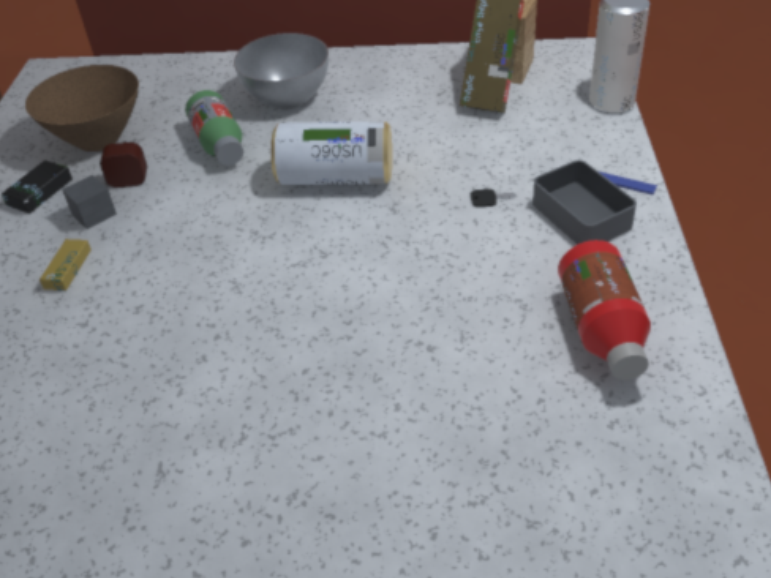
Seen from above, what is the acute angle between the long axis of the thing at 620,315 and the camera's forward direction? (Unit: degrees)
1
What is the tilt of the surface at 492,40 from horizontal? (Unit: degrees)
54
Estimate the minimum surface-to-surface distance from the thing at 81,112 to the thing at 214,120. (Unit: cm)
5
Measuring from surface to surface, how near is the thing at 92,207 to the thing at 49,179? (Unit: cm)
4
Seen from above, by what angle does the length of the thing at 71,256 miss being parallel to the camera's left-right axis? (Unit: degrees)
81
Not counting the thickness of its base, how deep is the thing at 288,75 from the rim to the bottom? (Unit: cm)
6
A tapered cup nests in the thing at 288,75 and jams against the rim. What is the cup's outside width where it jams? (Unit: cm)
11
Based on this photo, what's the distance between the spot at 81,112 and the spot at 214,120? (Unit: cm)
19
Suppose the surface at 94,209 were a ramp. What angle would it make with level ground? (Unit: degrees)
90
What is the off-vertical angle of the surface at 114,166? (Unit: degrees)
0
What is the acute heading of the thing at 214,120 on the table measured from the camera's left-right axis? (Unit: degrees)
65
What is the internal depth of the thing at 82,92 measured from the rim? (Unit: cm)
6
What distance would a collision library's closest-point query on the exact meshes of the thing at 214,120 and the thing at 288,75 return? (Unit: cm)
3
